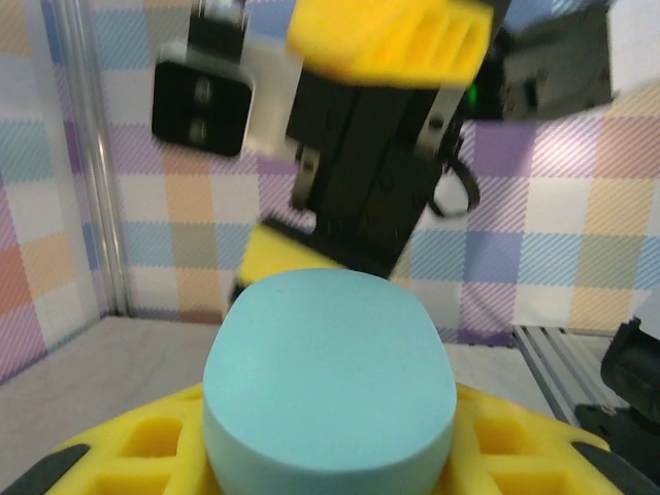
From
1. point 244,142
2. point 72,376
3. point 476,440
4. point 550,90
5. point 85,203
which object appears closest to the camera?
point 476,440

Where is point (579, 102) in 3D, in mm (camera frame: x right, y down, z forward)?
(138, -79, 217)

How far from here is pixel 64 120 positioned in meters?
0.666

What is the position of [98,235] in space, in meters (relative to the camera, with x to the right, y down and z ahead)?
(-0.415, -0.024, 0.739)

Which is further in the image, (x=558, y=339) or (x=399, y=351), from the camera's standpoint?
(x=558, y=339)

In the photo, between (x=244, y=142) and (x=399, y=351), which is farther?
(x=244, y=142)

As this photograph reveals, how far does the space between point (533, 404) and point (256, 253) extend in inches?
18.75

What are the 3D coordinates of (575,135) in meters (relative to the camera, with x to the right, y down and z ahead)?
(0.374, -0.168, 0.596)

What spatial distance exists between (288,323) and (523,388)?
548 mm

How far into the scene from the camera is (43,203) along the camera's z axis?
633mm

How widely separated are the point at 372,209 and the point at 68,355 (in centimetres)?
62.7

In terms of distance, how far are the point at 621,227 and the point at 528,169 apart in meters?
0.170

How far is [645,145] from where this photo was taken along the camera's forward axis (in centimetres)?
58.5

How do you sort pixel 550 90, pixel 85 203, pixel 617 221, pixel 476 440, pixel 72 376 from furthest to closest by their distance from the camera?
1. pixel 85 203
2. pixel 617 221
3. pixel 72 376
4. pixel 550 90
5. pixel 476 440

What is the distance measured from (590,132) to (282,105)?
23.16 inches

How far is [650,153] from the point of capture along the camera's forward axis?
1.925 feet

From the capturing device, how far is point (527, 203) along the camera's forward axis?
2.078 feet

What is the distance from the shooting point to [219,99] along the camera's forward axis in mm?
174

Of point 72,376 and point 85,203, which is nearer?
point 72,376

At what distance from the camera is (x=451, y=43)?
0.101 m

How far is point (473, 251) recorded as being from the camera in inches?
26.28

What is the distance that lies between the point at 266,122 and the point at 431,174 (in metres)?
0.082

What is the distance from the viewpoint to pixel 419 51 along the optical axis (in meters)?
0.094
